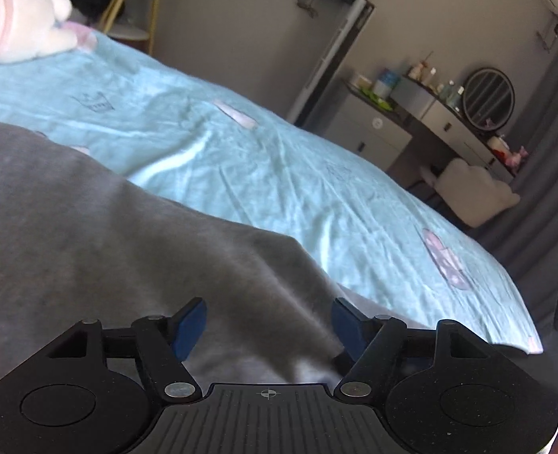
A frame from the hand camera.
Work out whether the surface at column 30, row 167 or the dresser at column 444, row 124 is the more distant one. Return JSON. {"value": "dresser at column 444, row 124"}
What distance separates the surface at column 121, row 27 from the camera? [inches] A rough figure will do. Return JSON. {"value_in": 50}
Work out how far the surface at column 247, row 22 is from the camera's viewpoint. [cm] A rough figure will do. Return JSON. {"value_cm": 143}
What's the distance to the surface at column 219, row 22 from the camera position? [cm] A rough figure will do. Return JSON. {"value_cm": 143}
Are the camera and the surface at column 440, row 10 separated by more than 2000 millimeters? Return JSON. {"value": false}
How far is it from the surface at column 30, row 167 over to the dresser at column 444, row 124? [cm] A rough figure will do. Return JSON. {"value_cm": 158}
